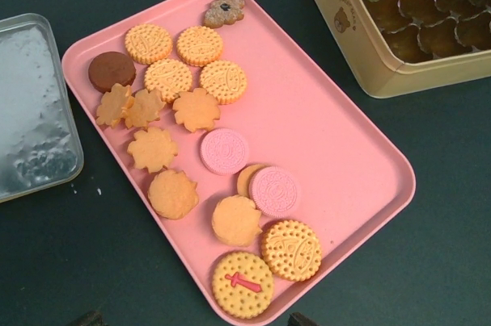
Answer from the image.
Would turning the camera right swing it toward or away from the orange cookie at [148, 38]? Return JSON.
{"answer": "away from"}
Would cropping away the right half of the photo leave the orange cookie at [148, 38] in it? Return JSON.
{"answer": "yes"}
